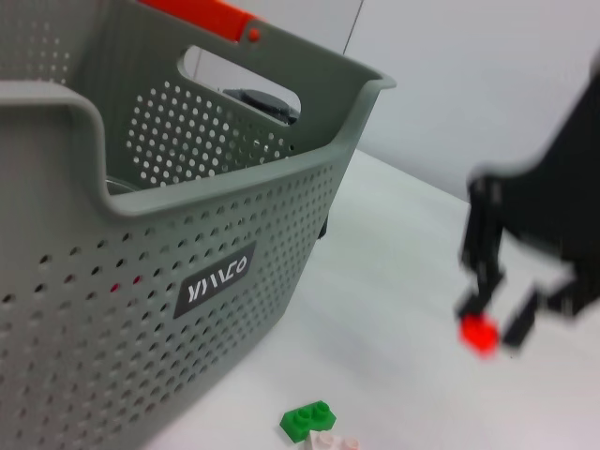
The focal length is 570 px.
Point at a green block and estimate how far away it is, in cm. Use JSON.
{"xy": [315, 416], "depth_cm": 34.1}
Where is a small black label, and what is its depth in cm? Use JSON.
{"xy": [202, 285], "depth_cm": 24.9}
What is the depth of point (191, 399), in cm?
31.5
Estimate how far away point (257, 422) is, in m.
0.33
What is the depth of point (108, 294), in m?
0.20
